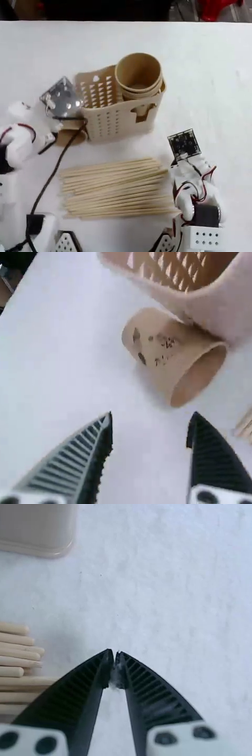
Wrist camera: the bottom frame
**What is the distance between the camera and the basket seen at (13, 527)?
[a] 18.0 cm [b] 7.7 cm [c] 11.8 cm [d] 5.1 cm**
a

**distance camera the point at (235, 648)
[a] 22.2 cm [b] 37.5 cm**
a

**Quick one: depth of the point at (191, 718)?
[a] 3.5 cm [b] 5.4 cm [c] 2.3 cm [d] 8.2 cm**
d

